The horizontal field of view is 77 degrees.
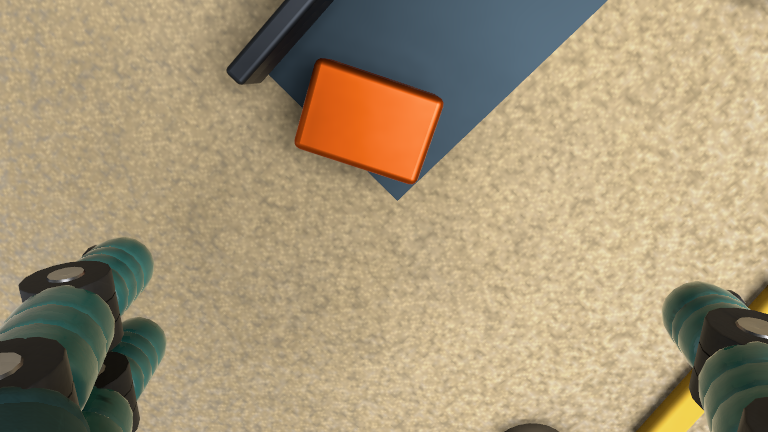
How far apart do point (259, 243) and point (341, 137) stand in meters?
0.074

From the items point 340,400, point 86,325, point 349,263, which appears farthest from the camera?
point 340,400

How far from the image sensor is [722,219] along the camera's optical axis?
214mm

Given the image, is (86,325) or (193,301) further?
(193,301)

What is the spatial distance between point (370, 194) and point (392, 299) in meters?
0.053

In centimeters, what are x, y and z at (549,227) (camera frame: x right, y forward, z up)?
(7.5, 21.8, -0.5)

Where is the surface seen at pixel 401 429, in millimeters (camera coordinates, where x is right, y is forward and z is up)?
(9, 252, -112)

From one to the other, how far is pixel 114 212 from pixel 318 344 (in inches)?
4.48

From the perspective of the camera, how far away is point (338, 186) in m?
0.216

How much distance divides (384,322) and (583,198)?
10.8cm

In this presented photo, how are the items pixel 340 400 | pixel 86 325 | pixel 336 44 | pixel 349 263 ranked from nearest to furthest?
1. pixel 86 325
2. pixel 336 44
3. pixel 349 263
4. pixel 340 400

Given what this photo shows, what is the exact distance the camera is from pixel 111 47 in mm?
202

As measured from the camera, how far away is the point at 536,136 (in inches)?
8.13

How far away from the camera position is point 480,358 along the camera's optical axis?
23.9 centimetres

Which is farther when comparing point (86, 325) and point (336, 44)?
point (336, 44)

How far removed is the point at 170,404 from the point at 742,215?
290 mm

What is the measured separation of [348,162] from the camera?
0.185m

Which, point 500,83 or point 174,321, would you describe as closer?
point 500,83

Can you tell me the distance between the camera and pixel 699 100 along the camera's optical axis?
0.200 metres

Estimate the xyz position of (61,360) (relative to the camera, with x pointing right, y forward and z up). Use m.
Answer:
(-0.047, 0.070, -0.021)

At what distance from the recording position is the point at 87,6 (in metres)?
0.197

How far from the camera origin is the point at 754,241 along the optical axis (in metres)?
0.217

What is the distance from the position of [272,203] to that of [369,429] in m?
0.130
